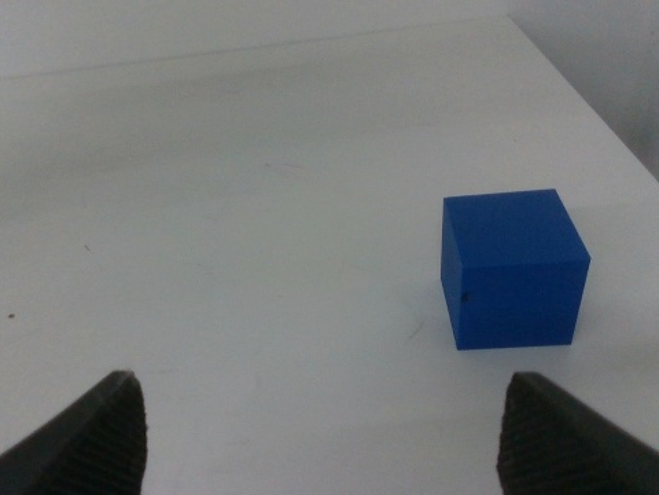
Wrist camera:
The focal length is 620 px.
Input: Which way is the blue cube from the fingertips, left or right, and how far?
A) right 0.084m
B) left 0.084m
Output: A
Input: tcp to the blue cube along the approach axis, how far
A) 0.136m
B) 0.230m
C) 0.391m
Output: A
